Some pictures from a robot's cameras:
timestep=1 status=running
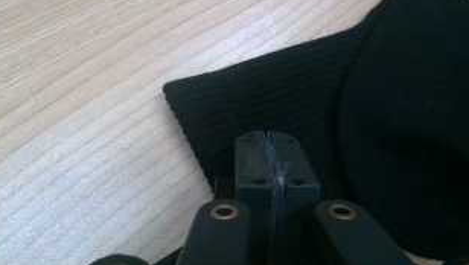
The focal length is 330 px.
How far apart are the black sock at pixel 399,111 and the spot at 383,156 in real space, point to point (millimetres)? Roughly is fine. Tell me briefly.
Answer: Around 18 mm.
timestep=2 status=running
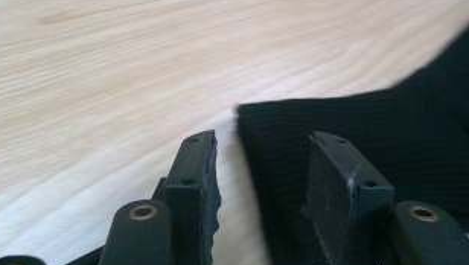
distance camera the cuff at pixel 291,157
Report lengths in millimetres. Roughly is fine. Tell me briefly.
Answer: 136 mm from the camera.
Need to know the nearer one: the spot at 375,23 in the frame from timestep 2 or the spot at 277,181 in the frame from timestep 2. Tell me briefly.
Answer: The spot at 277,181 in the frame from timestep 2 is nearer the lens.
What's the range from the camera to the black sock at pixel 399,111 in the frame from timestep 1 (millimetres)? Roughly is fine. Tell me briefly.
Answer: Maybe 111 mm.
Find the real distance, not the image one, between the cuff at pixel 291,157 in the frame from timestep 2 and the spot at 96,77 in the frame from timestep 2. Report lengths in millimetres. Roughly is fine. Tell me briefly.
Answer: About 105 mm.
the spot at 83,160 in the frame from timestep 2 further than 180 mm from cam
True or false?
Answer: False
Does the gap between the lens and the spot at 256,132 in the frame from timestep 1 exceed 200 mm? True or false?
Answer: False
